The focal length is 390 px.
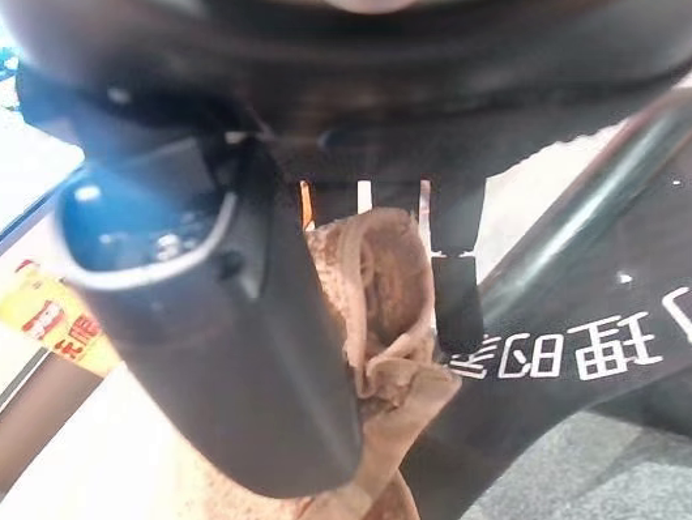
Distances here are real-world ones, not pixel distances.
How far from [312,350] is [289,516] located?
5.9cm

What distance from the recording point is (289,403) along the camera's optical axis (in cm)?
7.0

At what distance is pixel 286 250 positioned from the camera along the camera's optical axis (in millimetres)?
63

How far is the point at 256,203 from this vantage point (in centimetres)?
5.9

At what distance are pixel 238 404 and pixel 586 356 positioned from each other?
0.13 m

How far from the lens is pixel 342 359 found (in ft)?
0.27

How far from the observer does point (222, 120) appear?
0.189 ft

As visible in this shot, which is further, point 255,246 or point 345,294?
point 345,294

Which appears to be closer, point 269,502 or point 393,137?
point 393,137

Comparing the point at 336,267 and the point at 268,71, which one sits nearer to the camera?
the point at 268,71

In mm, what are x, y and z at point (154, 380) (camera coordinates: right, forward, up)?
(-31, 64, -20)

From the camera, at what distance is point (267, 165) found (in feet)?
0.21

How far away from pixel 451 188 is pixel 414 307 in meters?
0.03

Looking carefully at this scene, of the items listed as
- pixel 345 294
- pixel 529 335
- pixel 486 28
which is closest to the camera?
pixel 486 28

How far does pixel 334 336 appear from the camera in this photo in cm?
7.6

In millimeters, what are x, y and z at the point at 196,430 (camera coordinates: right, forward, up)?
(-27, 71, -31)

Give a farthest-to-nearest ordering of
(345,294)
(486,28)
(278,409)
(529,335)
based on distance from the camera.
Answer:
(529,335), (345,294), (278,409), (486,28)

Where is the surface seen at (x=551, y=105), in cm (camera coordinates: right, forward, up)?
(2.8, 5.4, 2.1)

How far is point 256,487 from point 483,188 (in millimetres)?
86

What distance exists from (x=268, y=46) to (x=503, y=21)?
0.03 meters

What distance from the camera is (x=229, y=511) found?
10.2 cm

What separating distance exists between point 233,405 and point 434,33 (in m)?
0.06

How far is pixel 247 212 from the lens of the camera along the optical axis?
0.188 feet
